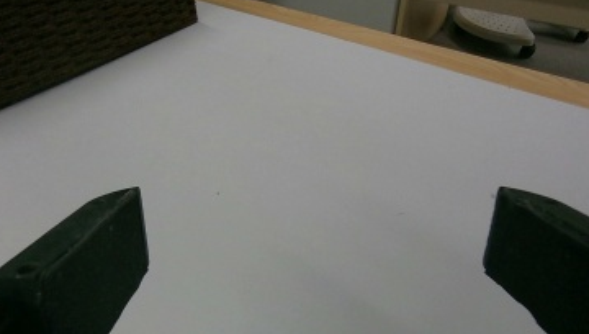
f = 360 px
- Judging from the image, how far is the spot at pixel column 555, row 113 from the basket at column 49, row 36?
- 52.1 cm
- Out of the spot at pixel column 107, row 216 and the basket at column 49, row 36, which is closer in?
- the spot at pixel column 107, row 216
- Which of the spot at pixel column 4, row 210 or the spot at pixel column 321, row 23 is the shorter distance from the camera?
- the spot at pixel column 4, row 210
- What's the distance to the spot at pixel column 524, row 162 from the camera position?
- 29.2 cm
- What's the 3D distance the spot at pixel column 4, row 210 to the spot at pixel column 321, row 23?
- 47.0 cm
- Would you say the spot at pixel column 265, row 306 lies more than 16 cm from where the camera is?
- yes
